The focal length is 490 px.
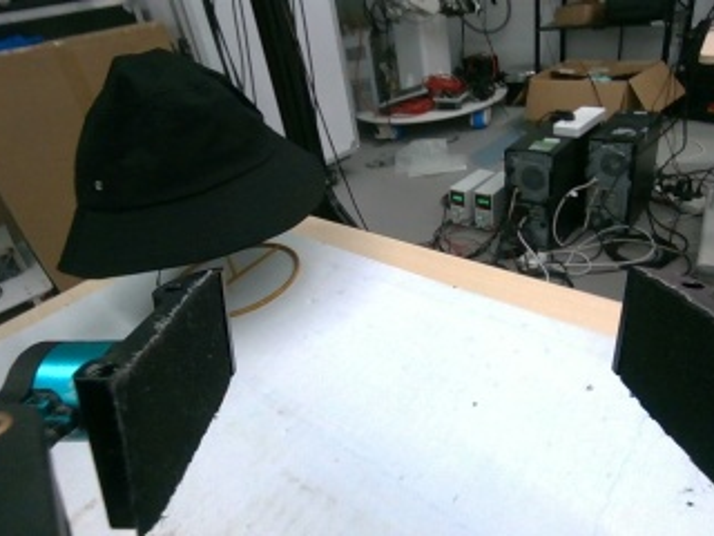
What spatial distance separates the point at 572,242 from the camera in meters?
1.659

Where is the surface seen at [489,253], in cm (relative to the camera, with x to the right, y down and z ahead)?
(47.0, -5.1, 169.8)

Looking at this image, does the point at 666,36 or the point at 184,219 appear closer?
the point at 184,219

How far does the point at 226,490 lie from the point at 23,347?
13.85 inches

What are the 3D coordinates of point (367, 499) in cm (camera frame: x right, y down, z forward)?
(0.7, 15.0, 31.5)

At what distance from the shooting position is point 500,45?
10.741 ft

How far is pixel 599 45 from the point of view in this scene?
2.857m

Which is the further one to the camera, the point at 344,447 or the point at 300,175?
the point at 300,175

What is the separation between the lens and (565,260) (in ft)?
5.253

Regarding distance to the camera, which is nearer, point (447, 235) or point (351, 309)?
point (351, 309)

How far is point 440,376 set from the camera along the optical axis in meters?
0.393

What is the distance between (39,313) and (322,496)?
19.27 inches

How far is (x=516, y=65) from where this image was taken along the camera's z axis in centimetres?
325.7

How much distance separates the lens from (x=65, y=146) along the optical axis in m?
1.769

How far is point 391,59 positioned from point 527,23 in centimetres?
91.5

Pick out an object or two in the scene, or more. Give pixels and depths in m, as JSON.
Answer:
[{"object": "distant hat", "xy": [184, 157], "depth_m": 0.431}]

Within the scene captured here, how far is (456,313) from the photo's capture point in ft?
1.496

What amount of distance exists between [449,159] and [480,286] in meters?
2.193
